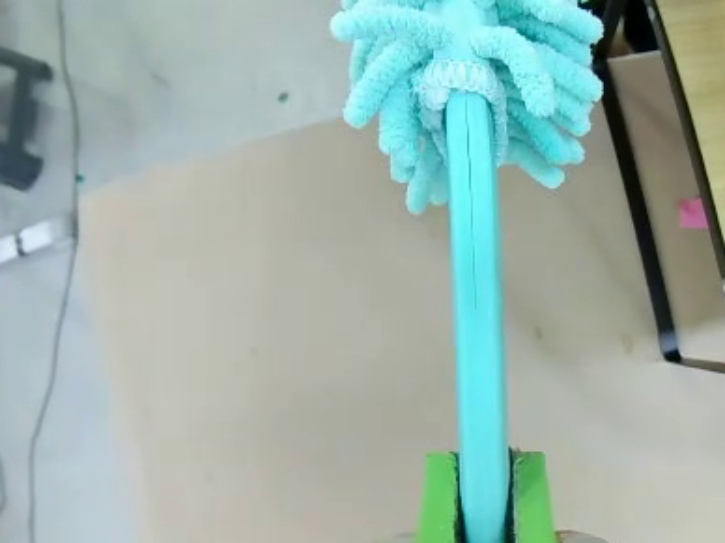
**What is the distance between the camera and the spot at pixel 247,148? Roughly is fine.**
The camera is 48 cm from the spot at pixel 247,148.

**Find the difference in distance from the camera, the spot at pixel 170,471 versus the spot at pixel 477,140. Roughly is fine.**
34 cm.

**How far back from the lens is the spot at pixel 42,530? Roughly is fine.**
I'd estimate 148 cm.

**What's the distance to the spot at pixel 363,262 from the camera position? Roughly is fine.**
The spot at pixel 363,262 sits about 45 cm away.

